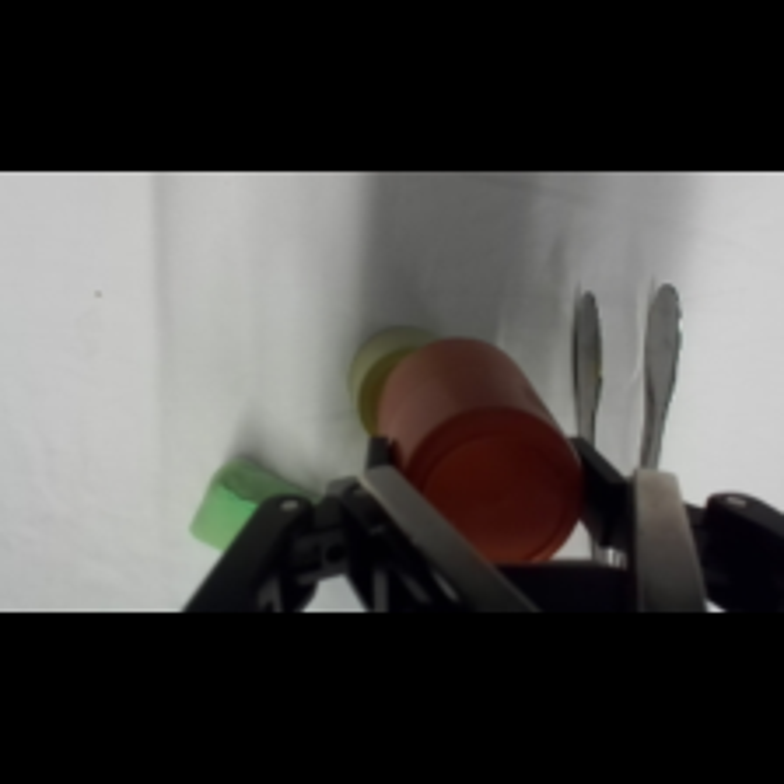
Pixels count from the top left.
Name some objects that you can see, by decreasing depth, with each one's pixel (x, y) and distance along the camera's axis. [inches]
- green block: [236, 491]; 9.4 in
- yellow cup: [372, 365]; 9.3 in

